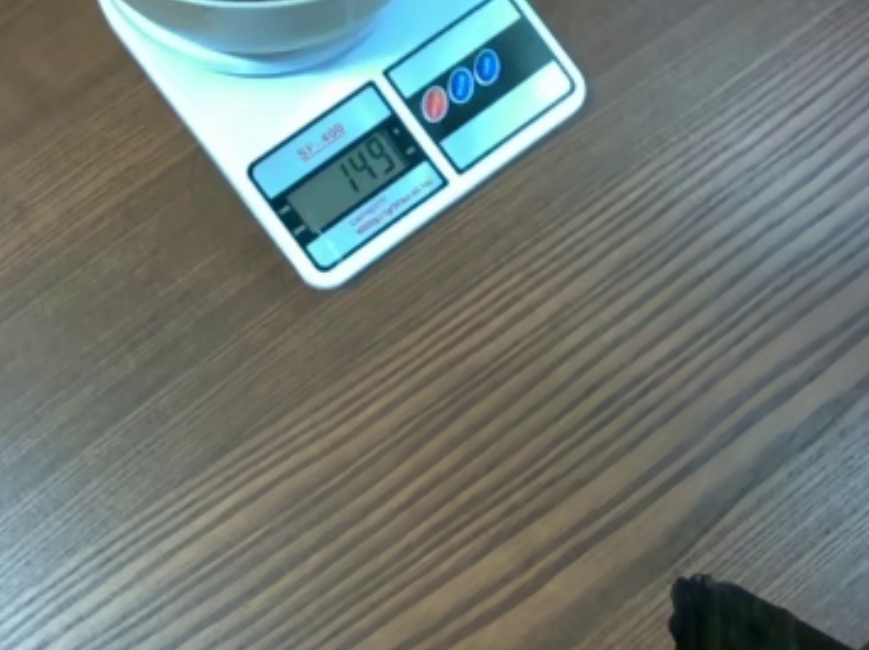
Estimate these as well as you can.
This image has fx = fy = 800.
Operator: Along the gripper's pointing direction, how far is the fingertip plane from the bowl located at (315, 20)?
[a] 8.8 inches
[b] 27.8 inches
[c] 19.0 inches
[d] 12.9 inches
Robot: [a]
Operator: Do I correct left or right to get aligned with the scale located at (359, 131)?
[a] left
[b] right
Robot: [b]
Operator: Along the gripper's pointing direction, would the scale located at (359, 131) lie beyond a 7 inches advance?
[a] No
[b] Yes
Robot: [b]
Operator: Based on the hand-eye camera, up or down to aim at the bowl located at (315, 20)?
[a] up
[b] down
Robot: [a]
